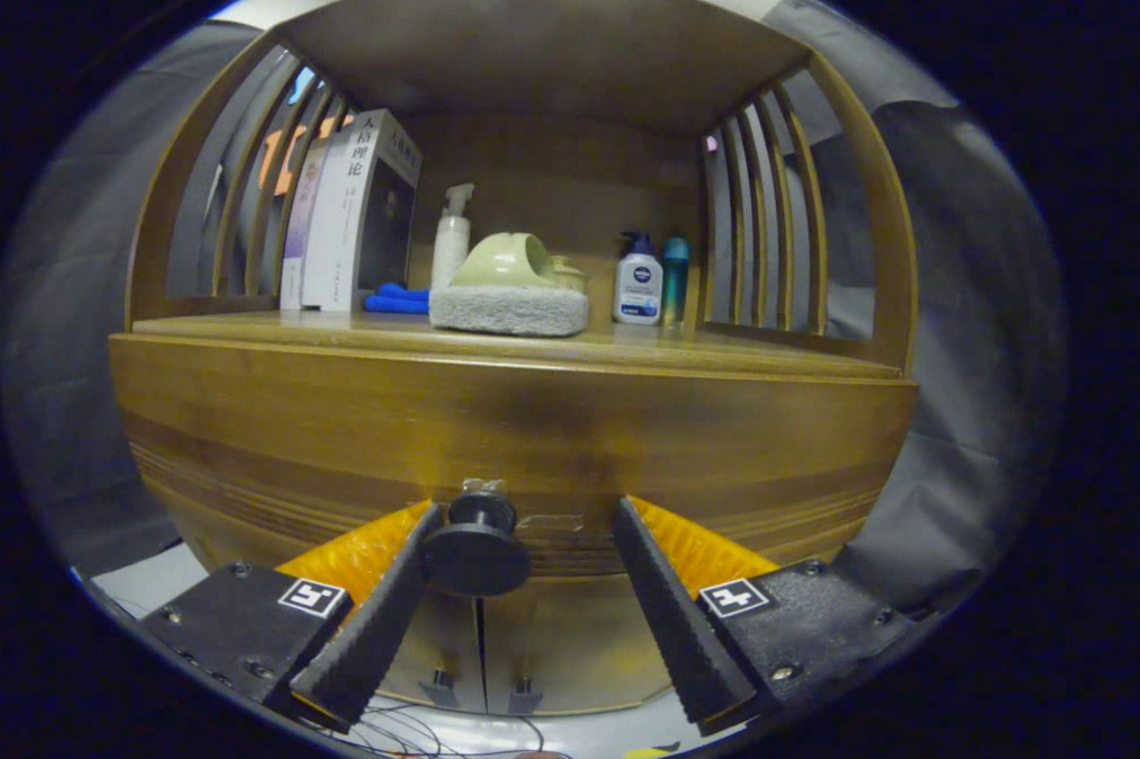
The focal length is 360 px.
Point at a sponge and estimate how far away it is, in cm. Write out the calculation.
Position in the image: (487, 309)
Endpoints: (429, 307), (587, 313)
Size in pixels = √((587 - 429)² + (313 - 307)²) = 158 px
Actual size ≈ 7.3 cm
Distance from the camera = focal length × actual size / size in pixels = 360 × 7.3 / 158 = 16.6 cm
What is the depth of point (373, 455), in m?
0.137
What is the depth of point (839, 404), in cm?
14.2
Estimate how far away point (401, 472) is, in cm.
13.8
